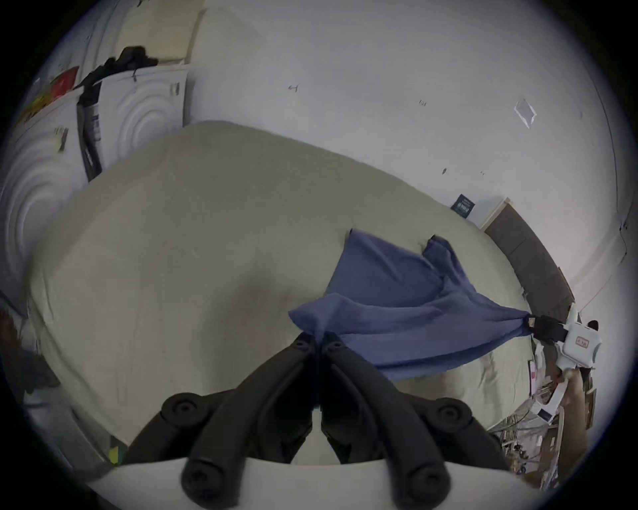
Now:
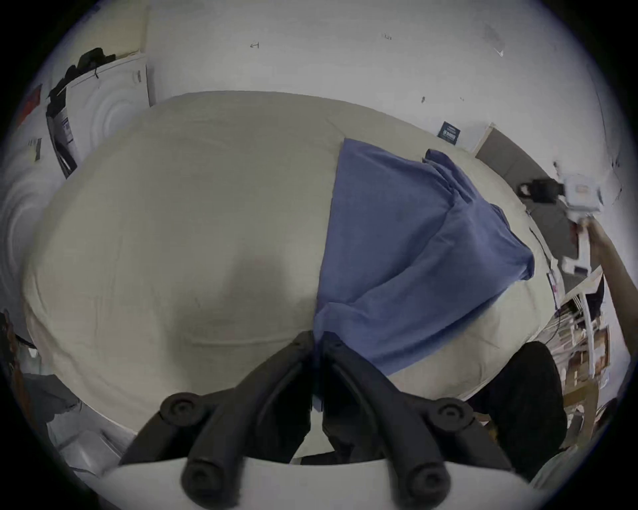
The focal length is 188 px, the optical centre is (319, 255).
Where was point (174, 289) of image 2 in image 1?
[184, 375]
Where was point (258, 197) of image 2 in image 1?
[258, 305]
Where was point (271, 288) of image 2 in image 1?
hidden
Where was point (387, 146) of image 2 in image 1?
[393, 239]
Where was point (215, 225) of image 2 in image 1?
[219, 328]
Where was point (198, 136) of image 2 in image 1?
[215, 200]
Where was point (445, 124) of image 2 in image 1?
[461, 196]
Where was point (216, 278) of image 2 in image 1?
[217, 376]
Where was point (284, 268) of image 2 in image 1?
hidden
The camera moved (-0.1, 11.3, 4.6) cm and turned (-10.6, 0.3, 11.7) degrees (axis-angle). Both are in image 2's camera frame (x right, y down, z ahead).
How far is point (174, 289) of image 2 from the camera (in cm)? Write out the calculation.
Match in image 1: (184, 375)
Lens distortion: too large to triangulate
Estimated depth ≈ 14.0 cm
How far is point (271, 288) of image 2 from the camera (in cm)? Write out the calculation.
Match in image 1: hidden, so can't triangulate
Estimated depth ≈ 16.5 cm
